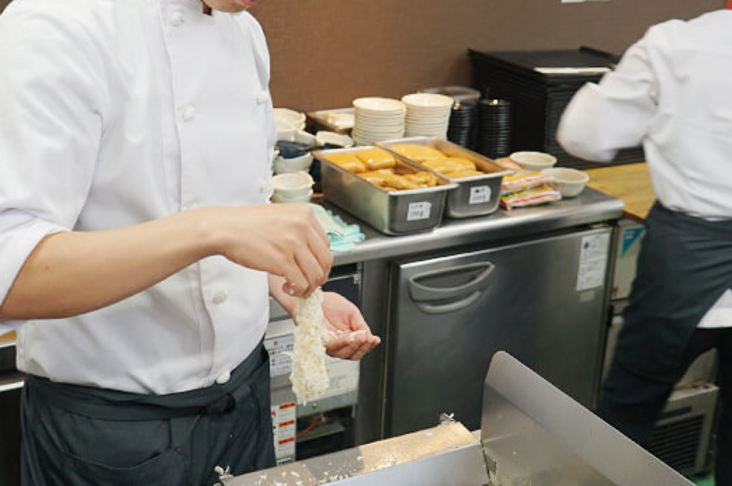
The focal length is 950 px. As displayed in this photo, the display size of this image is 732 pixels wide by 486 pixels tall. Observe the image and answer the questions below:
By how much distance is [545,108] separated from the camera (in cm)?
312

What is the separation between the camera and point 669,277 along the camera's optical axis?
254cm

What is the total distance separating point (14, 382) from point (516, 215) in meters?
1.43

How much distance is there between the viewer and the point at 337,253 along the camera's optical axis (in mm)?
2395

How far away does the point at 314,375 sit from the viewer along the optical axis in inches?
56.3

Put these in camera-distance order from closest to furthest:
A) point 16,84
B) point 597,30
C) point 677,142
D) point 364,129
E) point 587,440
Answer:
point 16,84 → point 587,440 → point 677,142 → point 364,129 → point 597,30

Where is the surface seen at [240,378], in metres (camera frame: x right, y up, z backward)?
(-0.20, -0.22, -1.52)

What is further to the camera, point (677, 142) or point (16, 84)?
point (677, 142)

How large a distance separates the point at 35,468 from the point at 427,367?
4.54ft

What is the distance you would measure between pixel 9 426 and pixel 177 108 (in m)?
1.04

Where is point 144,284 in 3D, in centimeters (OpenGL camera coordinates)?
(-26, -5, -111)

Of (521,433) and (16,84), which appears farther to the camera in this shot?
(521,433)

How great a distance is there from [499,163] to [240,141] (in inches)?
63.6

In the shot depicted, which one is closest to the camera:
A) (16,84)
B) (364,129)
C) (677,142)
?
(16,84)

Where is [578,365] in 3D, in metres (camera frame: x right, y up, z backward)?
(0.66, -0.38, -3.01)

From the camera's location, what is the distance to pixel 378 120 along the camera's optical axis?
2970 mm

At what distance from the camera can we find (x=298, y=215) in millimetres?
1131

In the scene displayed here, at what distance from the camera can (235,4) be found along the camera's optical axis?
125 cm

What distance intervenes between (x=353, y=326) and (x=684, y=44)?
137cm

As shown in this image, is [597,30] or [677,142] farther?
[597,30]

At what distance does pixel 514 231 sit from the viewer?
2.72 metres

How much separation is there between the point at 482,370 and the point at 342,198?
0.66m

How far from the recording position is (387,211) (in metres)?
2.50
